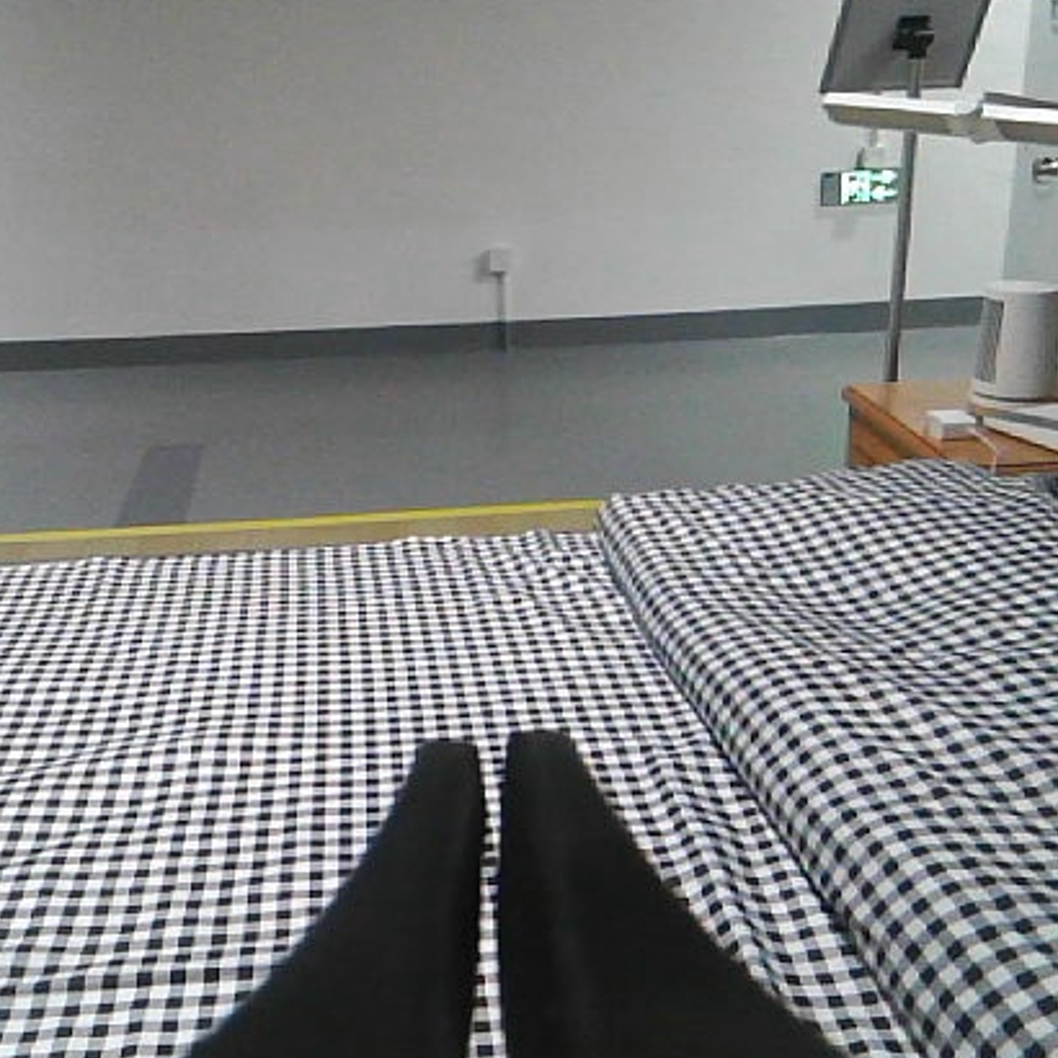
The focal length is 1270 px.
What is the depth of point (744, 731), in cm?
100.9
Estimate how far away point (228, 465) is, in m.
3.515
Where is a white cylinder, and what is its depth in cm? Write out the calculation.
Location: (1018, 367)
Endpoints: (1014, 399), (1020, 283)
Size in pixels = √((1020 − 1014)² + (399 − 283)²) = 116 px
True size ≈ 17.8 cm
Distance from the camera = focal length × true size / size in pixels = 1270 × 17.8 / 116 = 194.9 cm
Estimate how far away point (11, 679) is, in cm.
121.0
